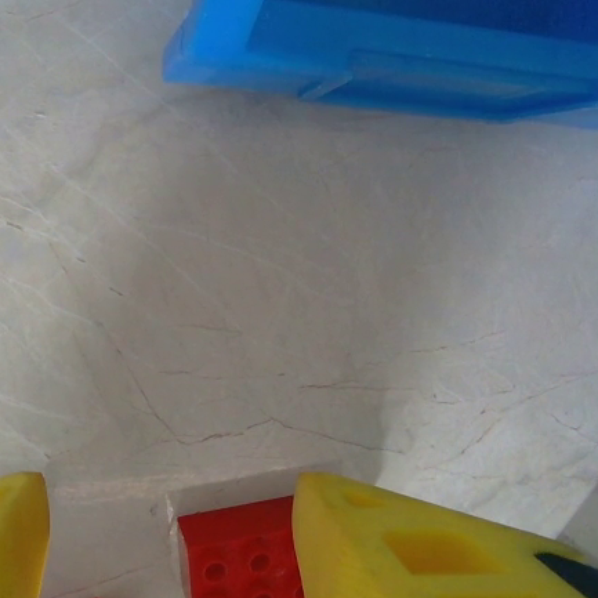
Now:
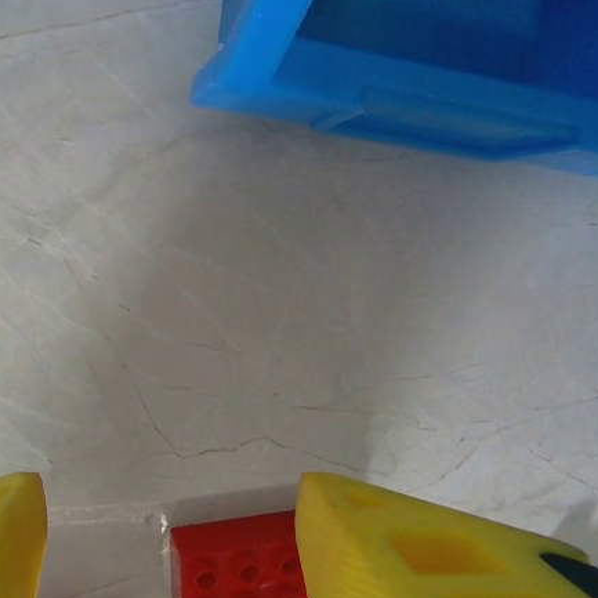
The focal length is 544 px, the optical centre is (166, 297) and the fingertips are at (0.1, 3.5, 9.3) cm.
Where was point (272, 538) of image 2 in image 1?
[282, 525]
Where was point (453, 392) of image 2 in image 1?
[472, 363]
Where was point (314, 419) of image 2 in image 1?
[324, 398]
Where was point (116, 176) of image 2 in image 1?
[98, 149]
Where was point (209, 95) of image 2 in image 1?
[178, 70]
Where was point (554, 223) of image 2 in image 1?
[580, 175]
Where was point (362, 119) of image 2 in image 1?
[354, 85]
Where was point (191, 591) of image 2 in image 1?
[200, 583]
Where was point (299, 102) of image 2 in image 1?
[280, 72]
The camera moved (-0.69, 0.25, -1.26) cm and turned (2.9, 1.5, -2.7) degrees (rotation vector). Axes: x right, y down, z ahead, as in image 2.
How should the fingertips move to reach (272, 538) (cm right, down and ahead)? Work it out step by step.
Match in image 1: (282, 525)
Lens distortion: small
With the camera's turn undone = (282, 525) rotated by (-2.9, -1.5, 2.7) degrees = (258, 562)
Shift in y = 562 − 538 = 24 px
Pixels from centre = 562 − 297 = 265 px
Depth = (focal length × move down − pixels from centre × move ahead) ÷ shift = (544 × 0.25 − 265 × (-1.26)) ÷ 24 = (136 − (-333.9)) ÷ 24 = 469.9 ÷ 24 = 19.6 cm
Right of the camera = (x − centre x) × depth ÷ focal length = (272 − 166) × 19.6 ÷ 544 = 3.8 cm
Down from the camera = (y − centre y) × depth ÷ focal length = (538 − 297) × 19.6 ÷ 544 = 8.7 cm
From the fingertips = (right, down, depth) − fingertips = (3.8, 8.7, 19.6) − (0.1, 3.5, 9.3) = (3.7, 5.2, 10.3) cm
Between the fingers? no
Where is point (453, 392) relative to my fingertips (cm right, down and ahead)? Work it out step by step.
Match in image 1: (472, 363)
Lens distortion: small
With the camera's turn undone = (472, 363) rotated by (-2.9, -1.5, 2.7) degrees = (452, 404)
Shift in y = 404 − 392 = 12 px
Pixels from centre = 404 − 297 = 107 px
Depth = (focal length × move down − pixels from centre × move ahead) ÷ shift = (544 × 0.25 − 107 × (-1.26)) ÷ 12 = (136 − (-134.82)) ÷ 12 = 270.82 ÷ 12 = 22.6 cm
Right of the camera ≈ 12.1 cm
Down from the camera ≈ 4.0 cm
From the fingertips = (right, down, depth) − fingertips = (12.1, 4.0, 22.6) − (0.1, 3.5, 9.3) = (12.0, 0.5, 13.3) cm
Between the fingers? no
